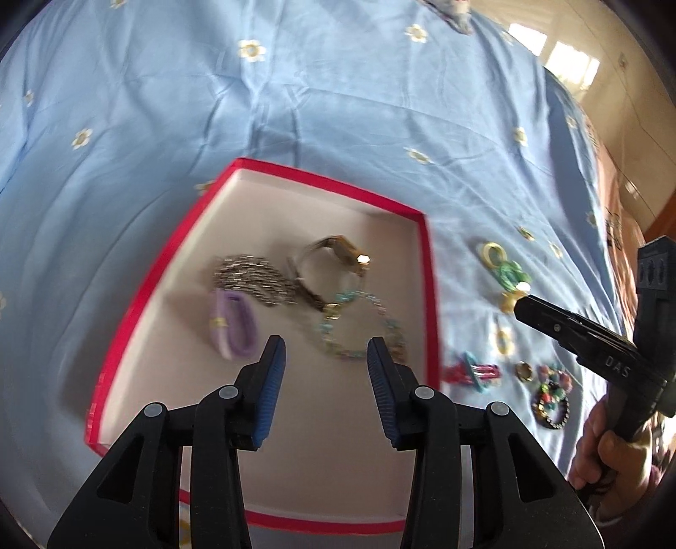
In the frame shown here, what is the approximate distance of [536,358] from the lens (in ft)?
0.704

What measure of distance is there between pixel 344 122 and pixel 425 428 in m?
0.423

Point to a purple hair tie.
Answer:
[235,323]

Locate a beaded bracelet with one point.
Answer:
[359, 330]

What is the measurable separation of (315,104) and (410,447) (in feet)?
1.467

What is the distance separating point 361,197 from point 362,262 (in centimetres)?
9.1

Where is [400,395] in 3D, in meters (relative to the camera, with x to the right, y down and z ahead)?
(0.024, 0.038, 0.076)

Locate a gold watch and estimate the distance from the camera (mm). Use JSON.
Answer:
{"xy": [334, 264], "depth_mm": 226}

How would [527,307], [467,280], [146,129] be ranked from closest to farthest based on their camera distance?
[527,307] → [467,280] → [146,129]

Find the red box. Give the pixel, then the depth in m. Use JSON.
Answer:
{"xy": [427, 270], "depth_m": 0.224}

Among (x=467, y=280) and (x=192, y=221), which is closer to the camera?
(x=192, y=221)

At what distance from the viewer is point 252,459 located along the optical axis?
12.9 cm

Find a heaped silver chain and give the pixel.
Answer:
(249, 277)

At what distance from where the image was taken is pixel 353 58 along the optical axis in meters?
0.337

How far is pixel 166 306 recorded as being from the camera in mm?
167

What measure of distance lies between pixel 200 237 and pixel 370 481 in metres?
0.234

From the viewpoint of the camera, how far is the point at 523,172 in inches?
17.27

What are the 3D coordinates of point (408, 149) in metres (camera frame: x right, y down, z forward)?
(0.135, -0.211, 0.376)

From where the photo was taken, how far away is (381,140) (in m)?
0.368

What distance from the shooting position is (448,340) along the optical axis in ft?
0.684

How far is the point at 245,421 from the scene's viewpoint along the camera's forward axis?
69 mm

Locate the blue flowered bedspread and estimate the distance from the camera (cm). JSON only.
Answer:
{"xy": [296, 106], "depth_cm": 35.2}

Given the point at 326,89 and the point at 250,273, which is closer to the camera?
the point at 250,273
